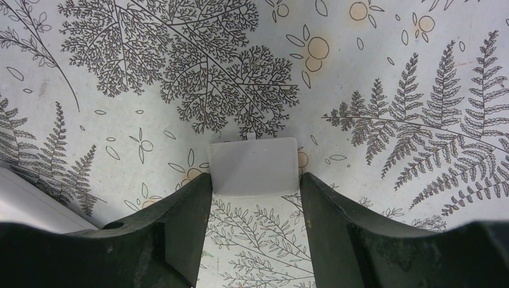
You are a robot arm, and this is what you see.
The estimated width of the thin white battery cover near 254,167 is 49 mm.
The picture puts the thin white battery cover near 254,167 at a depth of 145 mm.
